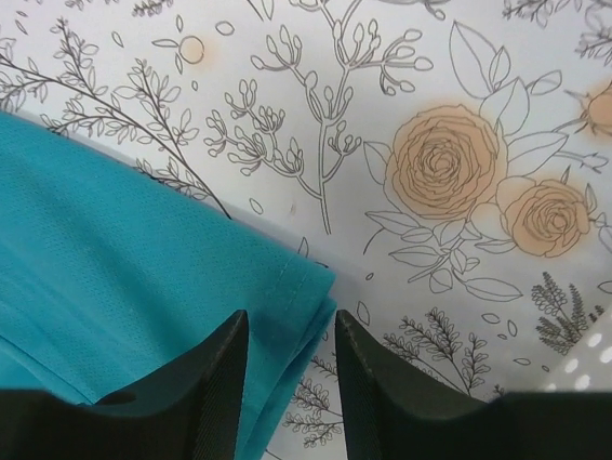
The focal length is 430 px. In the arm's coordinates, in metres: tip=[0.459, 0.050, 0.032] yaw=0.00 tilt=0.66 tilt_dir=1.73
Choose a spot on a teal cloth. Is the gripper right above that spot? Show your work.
Teal cloth: at (89, 273)
Spot straight below the gripper: (294, 309)
Gap right in the image ≈ -0.081 m
Gap up in the image ≈ 0.011 m
Image right, in the arm's axes = (cos(yaw), sin(yaw)) = (cos(0.00), sin(0.00)) = (1.000, 0.000)
Image up, in the arm's axes = (-sin(yaw), cos(yaw)) = (0.000, 1.000)
Move = gap right * image right + gap up * image up = -0.081 * (1.000, 0.000) + 0.011 * (0.000, 1.000) = (-0.081, 0.011) m
New position = tip + move = (0.459, 0.050) + (-0.081, 0.011) = (0.378, 0.061) m
Length of the move = sqrt((-0.081)^2 + 0.011^2) = 0.082 m
Lined up (within 0.02 m)? 0.082 >= 0.02, so no
